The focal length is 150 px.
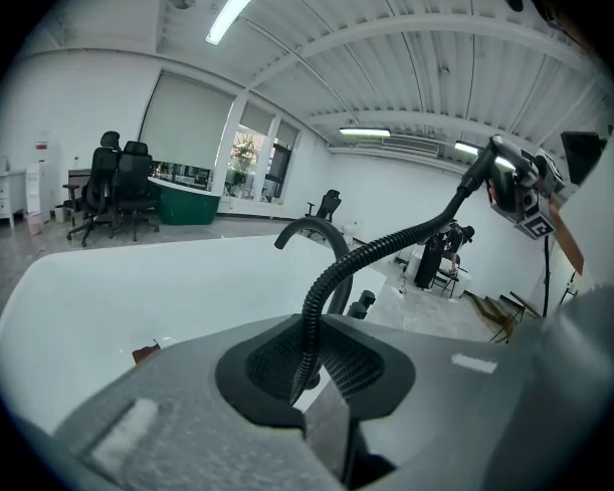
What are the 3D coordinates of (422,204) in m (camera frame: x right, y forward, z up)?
(2.735, 2.993, 0.960)

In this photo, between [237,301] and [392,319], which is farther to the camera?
[392,319]

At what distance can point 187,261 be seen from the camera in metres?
0.56

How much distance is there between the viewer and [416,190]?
3.03m

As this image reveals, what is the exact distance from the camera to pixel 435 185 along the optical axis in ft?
8.96

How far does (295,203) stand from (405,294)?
3.53m

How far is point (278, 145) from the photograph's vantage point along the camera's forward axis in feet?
10.94

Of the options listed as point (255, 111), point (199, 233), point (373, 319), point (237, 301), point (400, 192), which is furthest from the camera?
point (400, 192)

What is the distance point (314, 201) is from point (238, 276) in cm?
436.5

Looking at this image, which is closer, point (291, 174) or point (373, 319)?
point (373, 319)

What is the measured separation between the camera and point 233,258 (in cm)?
68.3

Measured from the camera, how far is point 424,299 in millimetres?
1900

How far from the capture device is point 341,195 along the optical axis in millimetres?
4329

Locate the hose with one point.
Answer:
(309, 338)

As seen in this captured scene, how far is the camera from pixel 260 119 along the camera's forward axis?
8.738ft

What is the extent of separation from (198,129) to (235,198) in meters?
1.60

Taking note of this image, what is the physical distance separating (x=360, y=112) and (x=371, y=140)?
1.20 meters

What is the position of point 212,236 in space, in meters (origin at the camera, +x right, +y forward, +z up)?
(-1.400, 2.020, 0.129)
